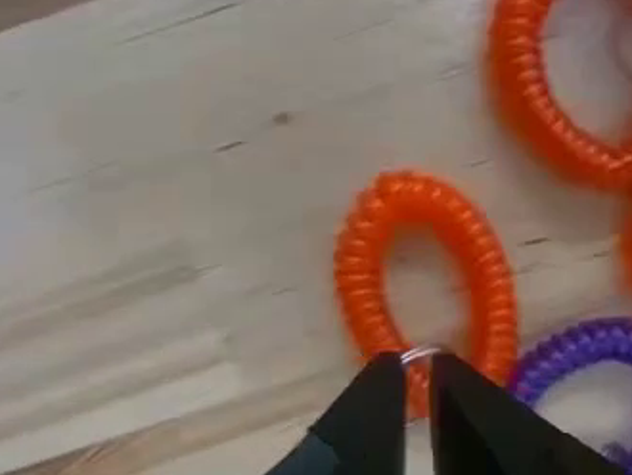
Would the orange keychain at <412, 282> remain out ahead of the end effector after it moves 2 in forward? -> No
